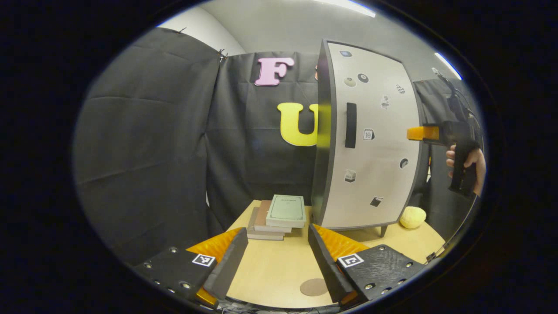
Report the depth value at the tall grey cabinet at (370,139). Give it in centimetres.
35.4 centimetres
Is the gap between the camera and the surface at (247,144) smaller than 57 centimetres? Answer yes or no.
No
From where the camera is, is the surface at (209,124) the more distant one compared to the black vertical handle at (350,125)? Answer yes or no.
Yes
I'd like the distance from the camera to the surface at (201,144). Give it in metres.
0.864 metres
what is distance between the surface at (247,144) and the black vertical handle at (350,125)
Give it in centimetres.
66.8 centimetres
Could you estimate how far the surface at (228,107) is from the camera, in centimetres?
86.8 centimetres
